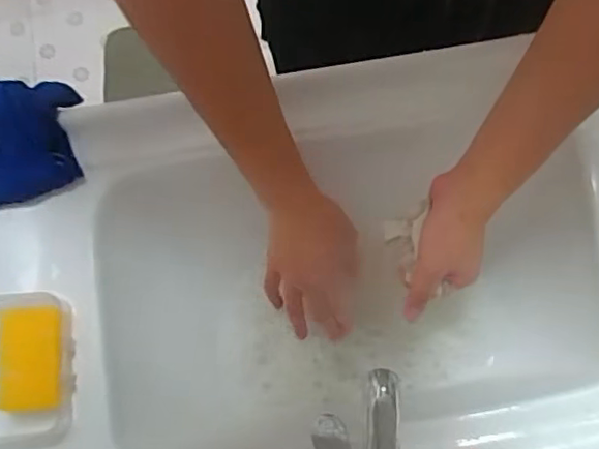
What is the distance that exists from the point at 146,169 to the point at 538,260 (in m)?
0.421

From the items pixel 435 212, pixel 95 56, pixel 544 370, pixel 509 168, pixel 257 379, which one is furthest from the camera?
pixel 95 56

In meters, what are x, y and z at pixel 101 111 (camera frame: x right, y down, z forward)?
(-0.189, -0.110, 0.637)

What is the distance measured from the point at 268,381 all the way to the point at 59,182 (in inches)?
11.27

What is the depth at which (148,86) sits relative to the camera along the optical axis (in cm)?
122.3

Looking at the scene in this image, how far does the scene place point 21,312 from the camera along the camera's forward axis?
0.591 m

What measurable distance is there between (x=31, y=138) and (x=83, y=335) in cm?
19.0

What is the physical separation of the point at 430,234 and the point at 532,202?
0.550 feet

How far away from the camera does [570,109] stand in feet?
1.426

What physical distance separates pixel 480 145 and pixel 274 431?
36.5 cm

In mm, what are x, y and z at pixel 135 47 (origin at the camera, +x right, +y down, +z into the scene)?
(-305, -337, 1235)

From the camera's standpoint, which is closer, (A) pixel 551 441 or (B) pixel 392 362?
(A) pixel 551 441

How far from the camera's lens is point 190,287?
0.663 metres

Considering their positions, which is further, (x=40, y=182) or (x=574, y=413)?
(x=40, y=182)

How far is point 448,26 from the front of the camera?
0.613 meters

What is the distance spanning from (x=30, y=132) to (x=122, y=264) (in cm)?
14.5

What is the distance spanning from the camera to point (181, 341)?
0.644 meters

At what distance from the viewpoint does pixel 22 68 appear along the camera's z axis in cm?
155.0

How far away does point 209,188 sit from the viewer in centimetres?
68.5

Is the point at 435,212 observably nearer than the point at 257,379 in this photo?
Yes

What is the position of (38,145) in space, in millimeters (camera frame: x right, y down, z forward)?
(-237, -72, 609)

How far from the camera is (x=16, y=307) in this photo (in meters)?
0.596

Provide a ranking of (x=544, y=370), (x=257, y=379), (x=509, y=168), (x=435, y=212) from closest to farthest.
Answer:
1. (x=509, y=168)
2. (x=435, y=212)
3. (x=544, y=370)
4. (x=257, y=379)
